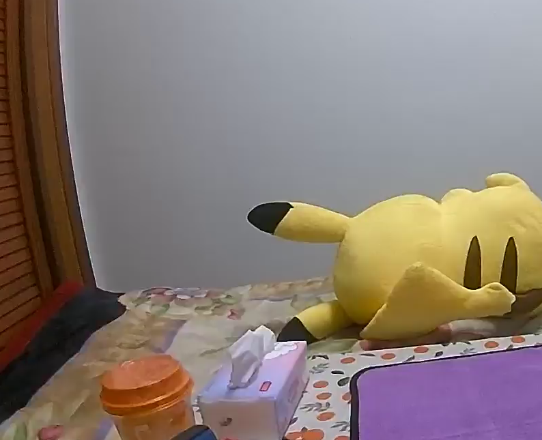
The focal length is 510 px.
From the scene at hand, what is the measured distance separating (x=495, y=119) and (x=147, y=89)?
1344mm

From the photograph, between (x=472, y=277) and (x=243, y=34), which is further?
(x=243, y=34)

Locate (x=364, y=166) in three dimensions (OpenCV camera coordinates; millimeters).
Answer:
(339, -199, 1853)

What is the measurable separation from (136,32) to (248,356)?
1779 millimetres

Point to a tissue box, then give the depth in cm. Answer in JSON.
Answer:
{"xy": [258, 400], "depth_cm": 50.7}

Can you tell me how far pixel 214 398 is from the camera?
1.716ft

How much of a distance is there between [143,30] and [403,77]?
1049mm

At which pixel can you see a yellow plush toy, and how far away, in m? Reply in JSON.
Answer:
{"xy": [435, 263], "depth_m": 0.757}

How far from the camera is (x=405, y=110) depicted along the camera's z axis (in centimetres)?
179.2

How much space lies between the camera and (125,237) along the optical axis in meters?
2.09

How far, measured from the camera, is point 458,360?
62.0 cm

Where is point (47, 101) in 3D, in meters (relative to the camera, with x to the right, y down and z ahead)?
(-0.926, -0.507, 1.901)

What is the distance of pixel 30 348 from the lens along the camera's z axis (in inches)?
32.34

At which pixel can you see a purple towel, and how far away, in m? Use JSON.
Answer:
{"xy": [476, 413], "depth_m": 0.477}

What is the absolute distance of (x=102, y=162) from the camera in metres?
2.06

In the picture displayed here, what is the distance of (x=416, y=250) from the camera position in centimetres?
76.3

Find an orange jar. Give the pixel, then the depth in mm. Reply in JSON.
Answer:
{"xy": [149, 406], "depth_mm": 380}

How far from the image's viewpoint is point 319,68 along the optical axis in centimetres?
183.2

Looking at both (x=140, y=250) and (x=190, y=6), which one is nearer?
(x=190, y=6)

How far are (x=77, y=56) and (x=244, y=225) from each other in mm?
1057

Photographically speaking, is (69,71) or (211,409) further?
(69,71)
